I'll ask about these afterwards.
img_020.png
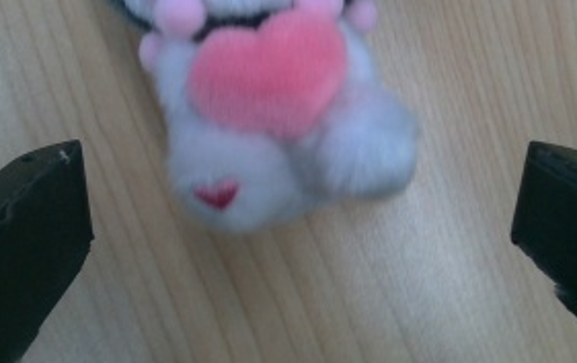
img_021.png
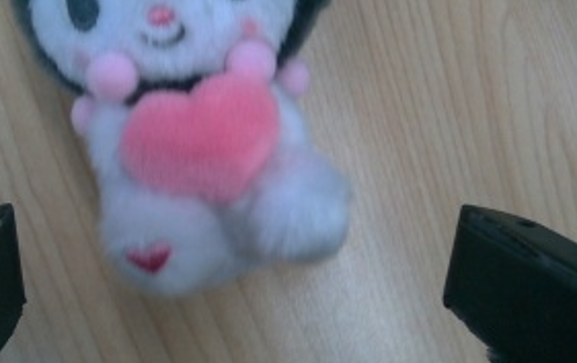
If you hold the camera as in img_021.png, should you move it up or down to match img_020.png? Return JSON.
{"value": "down"}
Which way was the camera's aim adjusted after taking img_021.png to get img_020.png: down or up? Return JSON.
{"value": "down"}
